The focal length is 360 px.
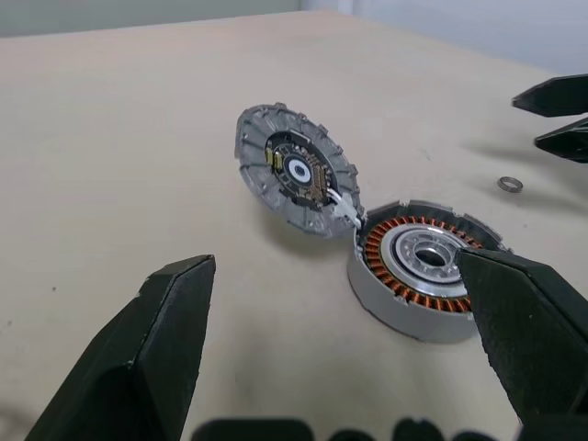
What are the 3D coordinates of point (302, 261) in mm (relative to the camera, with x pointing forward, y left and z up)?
(211, -5, -23)

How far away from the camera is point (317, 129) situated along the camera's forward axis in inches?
8.70

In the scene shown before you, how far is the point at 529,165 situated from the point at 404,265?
0.211 metres

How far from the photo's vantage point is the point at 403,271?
0.183 metres

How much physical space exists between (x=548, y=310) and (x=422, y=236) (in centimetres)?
14.0

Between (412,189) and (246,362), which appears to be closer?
(246,362)

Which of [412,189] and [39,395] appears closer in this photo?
[39,395]

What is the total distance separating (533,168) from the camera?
1.023 ft

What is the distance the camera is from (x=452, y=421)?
0.150 m

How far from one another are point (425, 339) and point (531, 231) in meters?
0.137

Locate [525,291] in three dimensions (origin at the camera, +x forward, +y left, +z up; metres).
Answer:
(0.073, -0.047, -0.014)

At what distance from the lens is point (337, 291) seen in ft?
0.647

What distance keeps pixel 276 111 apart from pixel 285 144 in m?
0.020

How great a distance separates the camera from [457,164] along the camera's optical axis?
0.306 metres

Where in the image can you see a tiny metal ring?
(510, 184)

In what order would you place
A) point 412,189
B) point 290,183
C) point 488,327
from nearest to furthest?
point 488,327 → point 290,183 → point 412,189

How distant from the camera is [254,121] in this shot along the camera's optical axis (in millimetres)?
194

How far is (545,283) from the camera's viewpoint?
7.1 centimetres
